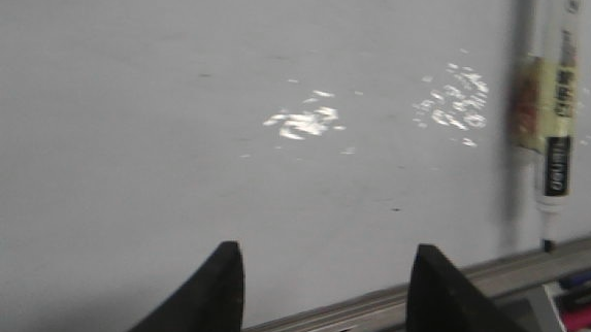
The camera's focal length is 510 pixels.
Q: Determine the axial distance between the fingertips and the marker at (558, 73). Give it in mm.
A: 133
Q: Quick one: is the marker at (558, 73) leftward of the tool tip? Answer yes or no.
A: No
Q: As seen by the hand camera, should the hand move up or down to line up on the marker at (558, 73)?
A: up
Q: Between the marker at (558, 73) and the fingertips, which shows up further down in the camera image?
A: The fingertips
